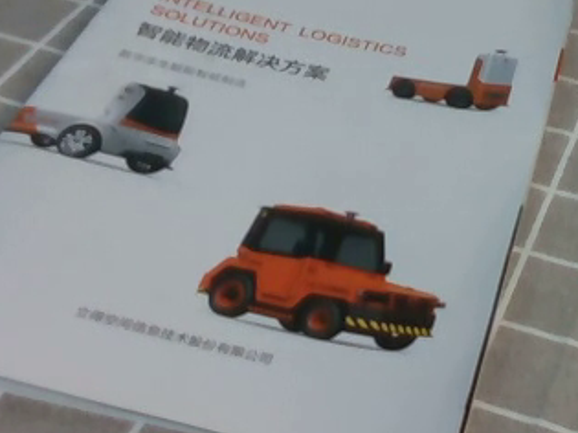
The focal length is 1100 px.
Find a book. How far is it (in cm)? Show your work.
Pixel: (239, 175)
Edges: (7, 127), (515, 236)
Apparent size = √((515 - 7)² + (236 - 127)²) = 520 px
True size ≈ 22.0 cm
Distance = focal length × true size / apparent size = 1100 × 22.0 / 520 = 46.5 cm
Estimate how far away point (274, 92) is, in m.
0.499
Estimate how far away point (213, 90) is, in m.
0.497
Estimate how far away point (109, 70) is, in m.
0.500
